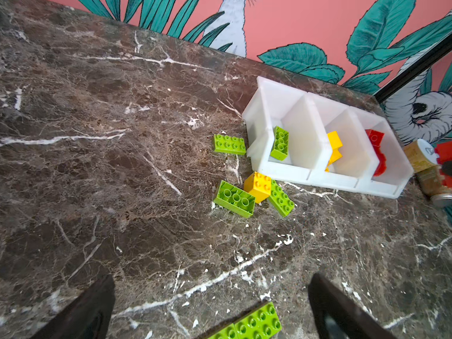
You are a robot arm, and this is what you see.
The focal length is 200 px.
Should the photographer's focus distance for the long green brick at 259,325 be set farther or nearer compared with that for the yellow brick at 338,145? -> nearer
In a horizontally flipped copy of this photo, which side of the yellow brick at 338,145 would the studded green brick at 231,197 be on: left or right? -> right
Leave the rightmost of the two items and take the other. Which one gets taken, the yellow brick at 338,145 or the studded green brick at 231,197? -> the studded green brick
